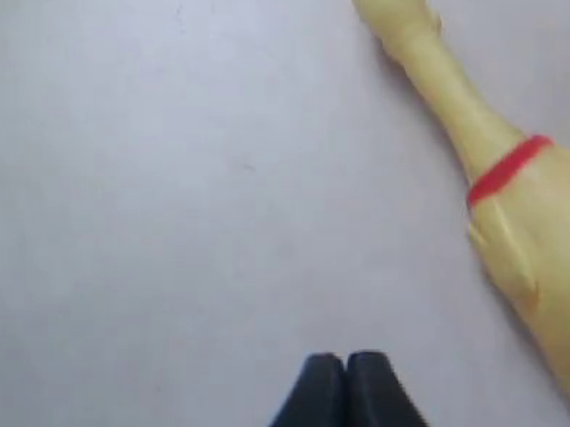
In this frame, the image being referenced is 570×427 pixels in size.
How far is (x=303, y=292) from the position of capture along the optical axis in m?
0.401

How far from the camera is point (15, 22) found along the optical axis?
465 mm

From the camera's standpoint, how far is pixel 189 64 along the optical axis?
444mm

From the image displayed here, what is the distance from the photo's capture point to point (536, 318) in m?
0.339

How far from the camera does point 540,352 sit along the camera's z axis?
1.240 ft

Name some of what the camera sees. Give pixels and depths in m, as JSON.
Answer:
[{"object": "counter", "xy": [104, 188], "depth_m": 0.430}]

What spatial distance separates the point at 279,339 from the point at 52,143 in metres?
0.181

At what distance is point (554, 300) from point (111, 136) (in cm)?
27.0

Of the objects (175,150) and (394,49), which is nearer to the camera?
(394,49)

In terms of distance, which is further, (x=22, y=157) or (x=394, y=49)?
(x=22, y=157)

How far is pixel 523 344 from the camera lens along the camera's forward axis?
1.247 ft

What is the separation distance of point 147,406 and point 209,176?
13.3cm

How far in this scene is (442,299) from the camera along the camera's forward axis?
391mm

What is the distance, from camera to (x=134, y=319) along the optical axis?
0.408 m

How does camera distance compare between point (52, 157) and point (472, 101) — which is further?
point (52, 157)

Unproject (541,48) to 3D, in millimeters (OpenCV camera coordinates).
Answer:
(155, -100, 421)

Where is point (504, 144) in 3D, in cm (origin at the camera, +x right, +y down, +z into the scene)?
(11.4, -3.6, 36.2)

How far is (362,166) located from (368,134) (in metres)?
0.020
